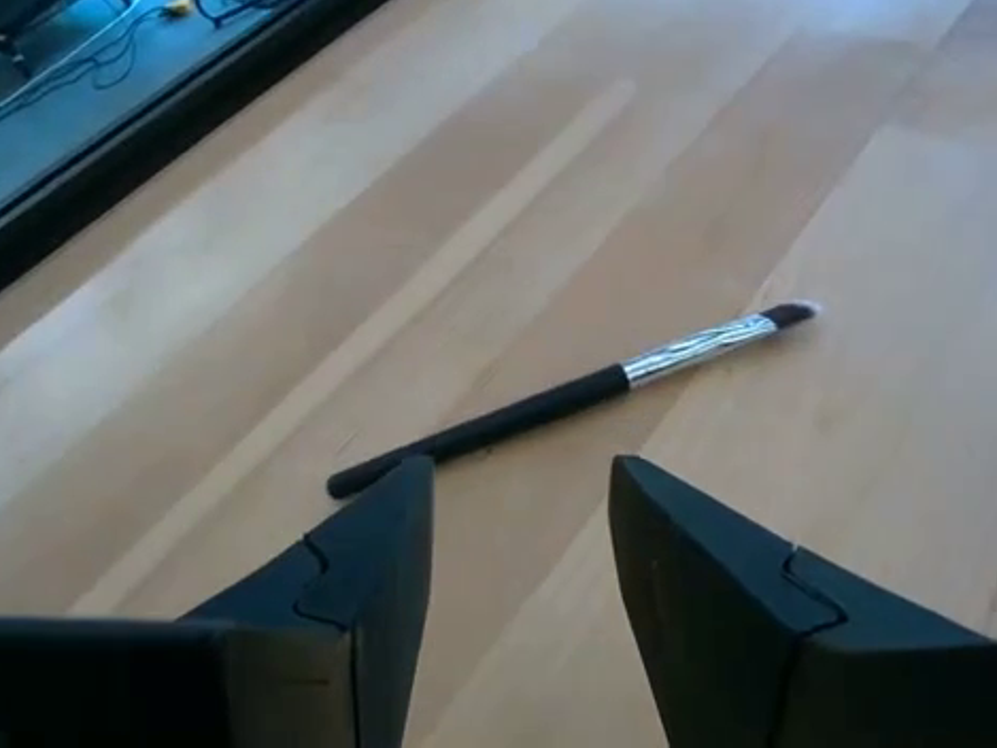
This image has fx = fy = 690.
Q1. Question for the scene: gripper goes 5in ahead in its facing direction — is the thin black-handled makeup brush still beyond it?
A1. Nope

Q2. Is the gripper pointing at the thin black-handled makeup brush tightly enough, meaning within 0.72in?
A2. Nope

